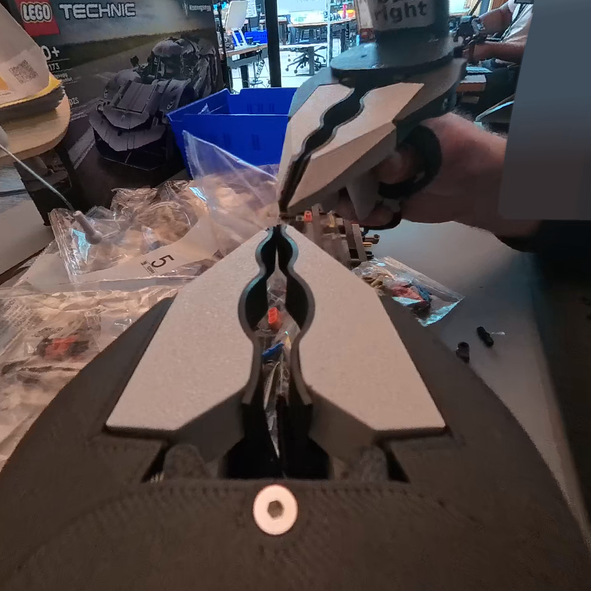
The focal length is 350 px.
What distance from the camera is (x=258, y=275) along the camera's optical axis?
0.338ft

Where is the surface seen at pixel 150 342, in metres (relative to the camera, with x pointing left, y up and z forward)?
(0.034, -0.010, 0.081)

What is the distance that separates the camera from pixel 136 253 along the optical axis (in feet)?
1.115

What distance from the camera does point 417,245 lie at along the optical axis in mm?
381

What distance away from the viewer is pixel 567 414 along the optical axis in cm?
22.7

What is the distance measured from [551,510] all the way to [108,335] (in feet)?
0.851

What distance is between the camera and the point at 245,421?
0.245ft

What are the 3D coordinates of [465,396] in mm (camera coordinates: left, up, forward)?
(-33, -19, 73)

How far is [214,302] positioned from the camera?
0.303 feet

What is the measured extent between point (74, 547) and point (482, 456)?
63 mm

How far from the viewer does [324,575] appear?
0.047 metres

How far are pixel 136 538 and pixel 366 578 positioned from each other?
0.030 metres

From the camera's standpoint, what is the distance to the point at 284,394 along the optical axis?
0.746ft

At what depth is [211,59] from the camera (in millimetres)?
604

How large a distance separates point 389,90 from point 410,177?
1.93 inches

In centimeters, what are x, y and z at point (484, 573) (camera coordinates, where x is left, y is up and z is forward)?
(-2.3, -3.4, 4.8)

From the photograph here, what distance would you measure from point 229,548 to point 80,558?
0.062 feet
